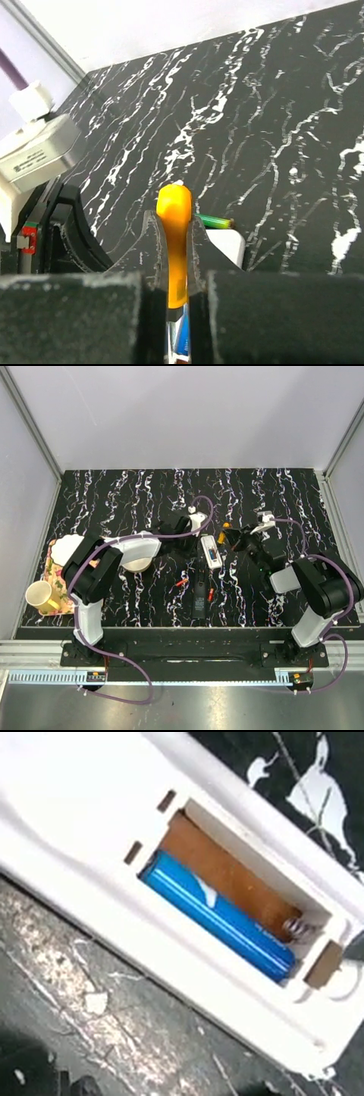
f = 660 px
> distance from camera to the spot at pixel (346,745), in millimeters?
189mm.
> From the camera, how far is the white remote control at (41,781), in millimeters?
136mm.
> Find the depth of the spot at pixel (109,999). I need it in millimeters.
164mm.
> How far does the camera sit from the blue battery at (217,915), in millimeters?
154mm.
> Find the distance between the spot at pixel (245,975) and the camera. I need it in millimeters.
159mm.
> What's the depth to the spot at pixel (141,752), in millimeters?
147mm.
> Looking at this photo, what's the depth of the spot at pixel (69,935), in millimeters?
160mm.
